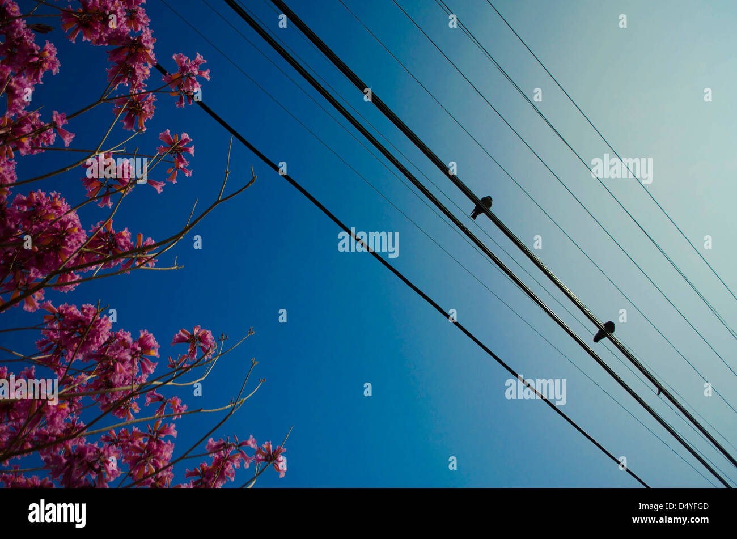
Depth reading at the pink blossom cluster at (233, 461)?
Around 24.3 inches.

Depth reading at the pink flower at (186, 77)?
Around 23.9 inches.

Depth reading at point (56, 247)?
Around 18.9 inches.

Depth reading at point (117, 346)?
Around 20.6 inches.

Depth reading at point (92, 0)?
Around 20.5 inches.

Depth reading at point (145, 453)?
Around 20.5 inches.

